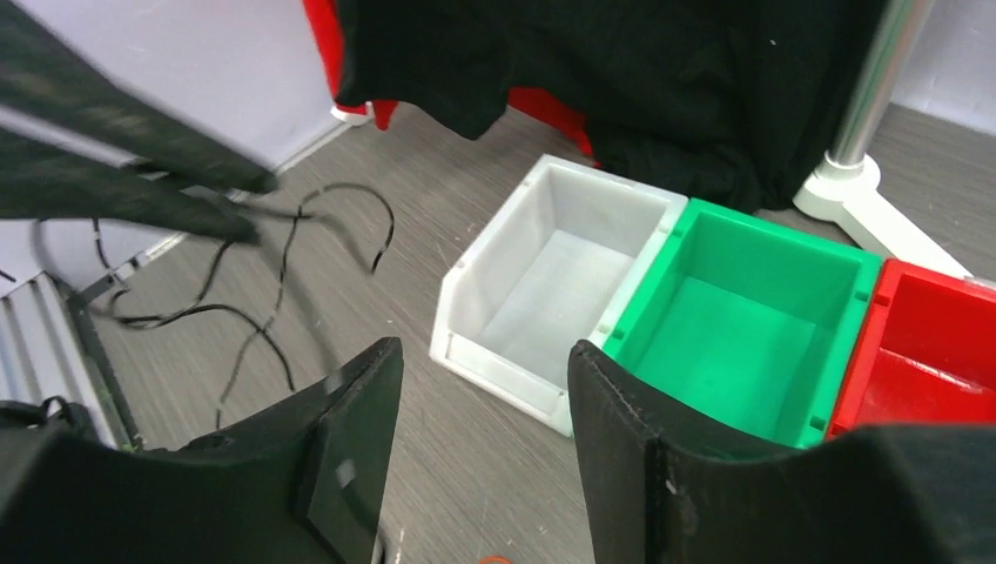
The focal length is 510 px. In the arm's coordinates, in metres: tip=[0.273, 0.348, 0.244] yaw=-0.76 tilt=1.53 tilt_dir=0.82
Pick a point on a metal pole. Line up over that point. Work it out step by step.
Metal pole: pixel (866, 108)
Spot straight below the gripper: (549, 529)
Gap right in the picture ≈ 0.243 m
Gap up in the picture ≈ 0.229 m
Picture right, in the arm's axes = (cos(yaw), sin(yaw)) = (cos(-0.76), sin(-0.76)) = (0.725, -0.689)
Picture up, in the arm's axes = (-sin(yaw), cos(yaw)) = (0.689, 0.725)
Move = gap right × picture right + gap up × picture up = 0.243 × (0.725, -0.689) + 0.229 × (0.689, 0.725) = (0.334, -0.001) m
New position = tip + move = (0.273, 0.348) + (0.334, -0.001) = (0.607, 0.347) m
Length of the move = √(0.334² + (-0.001)²) = 0.334 m
Lined up before moving (within 0.02 m)? 0.334 ≥ 0.02, so no
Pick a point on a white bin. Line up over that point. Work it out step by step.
White bin: pixel (540, 282)
Spot straight below the gripper: (549, 529)
Gap right in the picture ≈ 0.008 m
Gap up in the picture ≈ 0.192 m
Picture right, in the arm's axes = (cos(yaw), sin(yaw)) = (cos(-0.76), sin(-0.76)) = (0.725, -0.689)
Picture up, in the arm's axes = (-sin(yaw), cos(yaw)) = (0.689, 0.725)
Move = gap right × picture right + gap up × picture up = 0.008 × (0.725, -0.689) + 0.192 × (0.689, 0.725) = (0.138, 0.134) m
New position = tip + move = (0.273, 0.348) + (0.138, 0.134) = (0.411, 0.482) m
Length of the move = √(0.138² + 0.134²) = 0.192 m
Lined up before moving (within 0.02 m)? 0.192 ≥ 0.02, so no
